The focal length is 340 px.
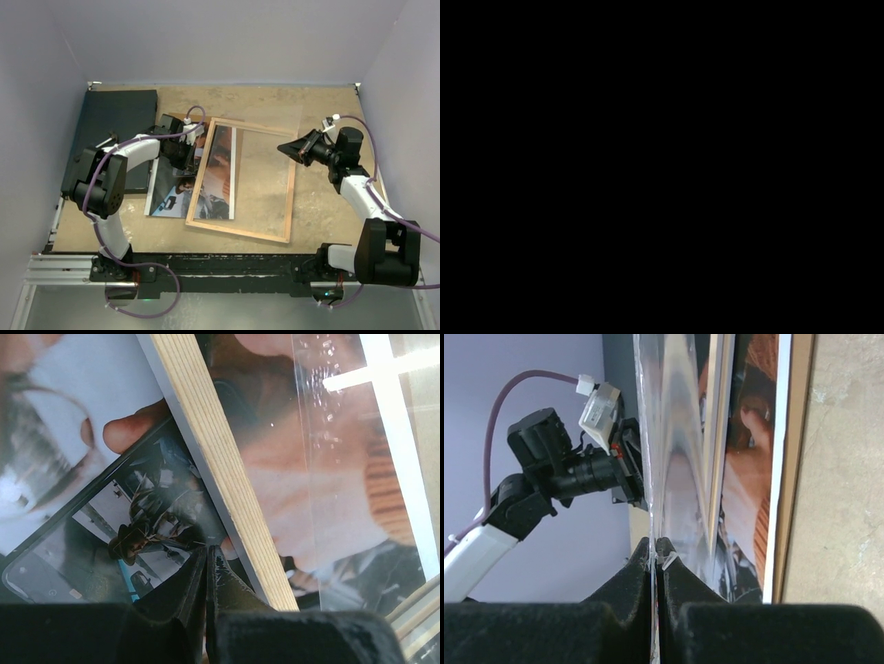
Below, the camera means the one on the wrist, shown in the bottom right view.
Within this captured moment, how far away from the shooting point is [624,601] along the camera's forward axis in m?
0.08

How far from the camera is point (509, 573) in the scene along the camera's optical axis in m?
0.85

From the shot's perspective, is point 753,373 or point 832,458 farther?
point 753,373

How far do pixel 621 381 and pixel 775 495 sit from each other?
1.527ft

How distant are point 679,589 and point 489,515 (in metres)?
0.41

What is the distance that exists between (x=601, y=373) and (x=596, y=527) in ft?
1.30

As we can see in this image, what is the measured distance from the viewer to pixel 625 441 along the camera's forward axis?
40.1 cm

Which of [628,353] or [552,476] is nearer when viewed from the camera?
[552,476]

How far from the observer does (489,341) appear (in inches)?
29.73

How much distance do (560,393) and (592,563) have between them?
452mm

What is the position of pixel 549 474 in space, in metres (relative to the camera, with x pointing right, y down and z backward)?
(-0.151, -0.032, -0.441)

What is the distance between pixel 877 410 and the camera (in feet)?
0.78

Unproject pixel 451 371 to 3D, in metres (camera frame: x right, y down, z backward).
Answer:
(-0.474, -0.282, -0.737)

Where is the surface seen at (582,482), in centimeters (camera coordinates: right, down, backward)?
(-10.8, -2.2, -43.9)

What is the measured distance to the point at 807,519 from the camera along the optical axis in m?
0.31

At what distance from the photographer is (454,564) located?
1.439 ft

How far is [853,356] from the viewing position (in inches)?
9.93

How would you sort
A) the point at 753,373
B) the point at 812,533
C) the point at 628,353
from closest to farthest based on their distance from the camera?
the point at 812,533, the point at 753,373, the point at 628,353

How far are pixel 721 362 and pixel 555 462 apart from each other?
23.3cm

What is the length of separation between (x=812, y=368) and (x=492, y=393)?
0.73 m

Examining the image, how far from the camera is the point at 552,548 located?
0.87 meters

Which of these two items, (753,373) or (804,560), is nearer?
(804,560)

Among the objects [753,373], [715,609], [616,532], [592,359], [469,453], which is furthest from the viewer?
[616,532]
